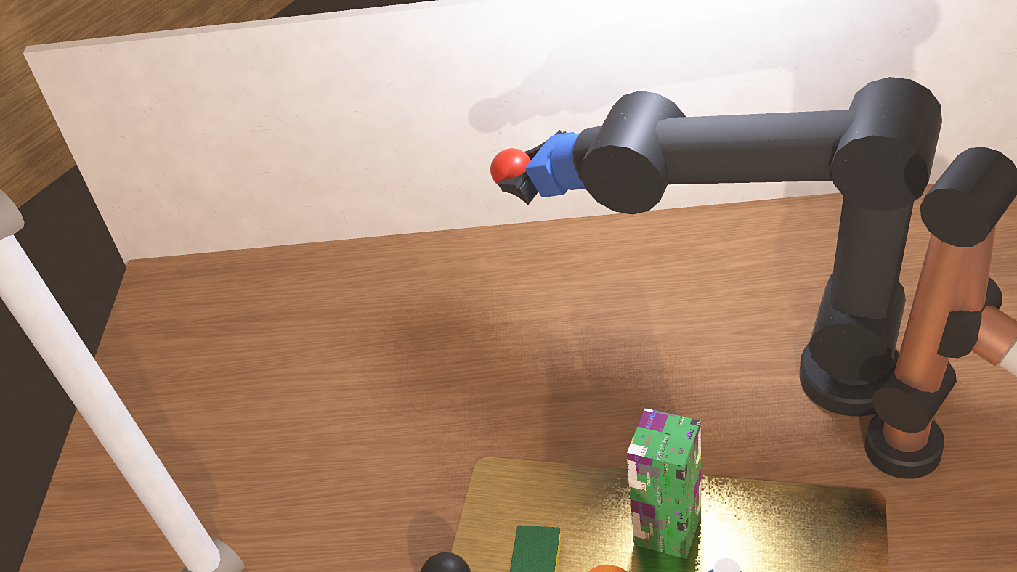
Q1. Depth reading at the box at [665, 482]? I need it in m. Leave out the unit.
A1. 1.35

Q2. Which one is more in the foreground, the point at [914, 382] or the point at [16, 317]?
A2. point at [16, 317]

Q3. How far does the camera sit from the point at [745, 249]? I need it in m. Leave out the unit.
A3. 1.86

